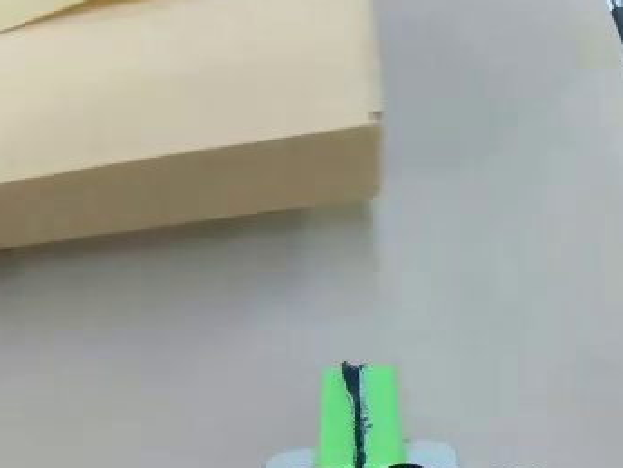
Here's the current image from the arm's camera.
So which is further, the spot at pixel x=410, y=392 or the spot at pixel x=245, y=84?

spot at pixel x=410, y=392

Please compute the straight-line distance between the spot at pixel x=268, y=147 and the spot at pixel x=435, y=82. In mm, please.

226

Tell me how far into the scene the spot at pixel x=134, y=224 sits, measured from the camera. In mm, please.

395

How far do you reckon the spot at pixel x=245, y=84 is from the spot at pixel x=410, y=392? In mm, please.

239

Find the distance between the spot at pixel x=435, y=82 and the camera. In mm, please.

501

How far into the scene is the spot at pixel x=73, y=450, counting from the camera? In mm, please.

438

